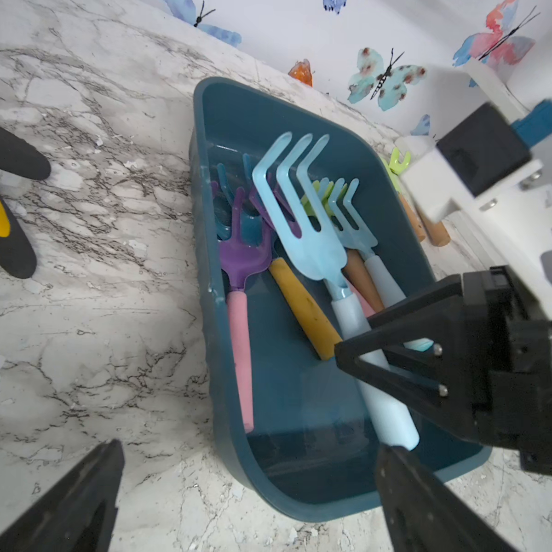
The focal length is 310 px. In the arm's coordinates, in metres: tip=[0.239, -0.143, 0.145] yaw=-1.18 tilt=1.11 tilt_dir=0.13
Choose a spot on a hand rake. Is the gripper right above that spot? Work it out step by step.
Hand rake: pixel (304, 224)
Going straight down, the gripper lands at: (152, 477)
Gap right in the picture: about 0.080 m
Gap up in the picture: about 0.168 m
Picture right, in the arm's axes = (cos(yaw), sin(yaw)) = (cos(-1.18), sin(-1.18)) = (0.381, -0.925)
Picture up, in the arm's axes = (-sin(yaw), cos(yaw)) = (0.925, 0.381)
Move = gap right * picture right + gap up * picture up = 0.080 * (0.381, -0.925) + 0.168 * (0.925, 0.381) = (0.186, -0.010) m
New position = tip + move = (0.239, -0.143) + (0.186, -0.010) = (0.425, -0.153) m
Length of the move = sqrt(0.186^2 + (-0.010)^2) = 0.186 m
Lined up (within 0.02 m)? 0.186 >= 0.02, so no
